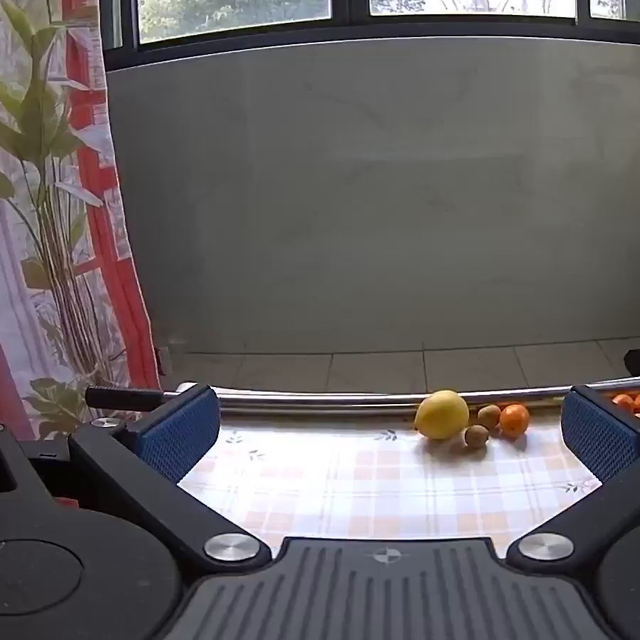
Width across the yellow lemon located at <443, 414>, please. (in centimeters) Probably around 6.0 centimeters.
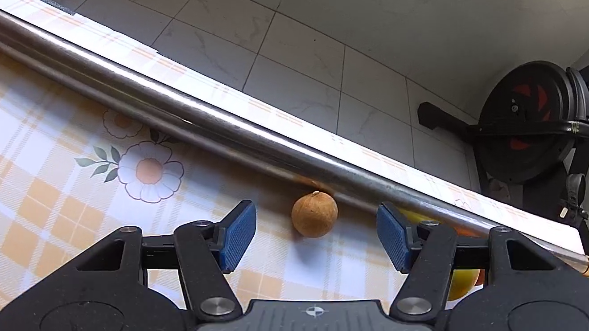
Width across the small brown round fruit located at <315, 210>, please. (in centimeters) Probably around 2.8 centimeters.
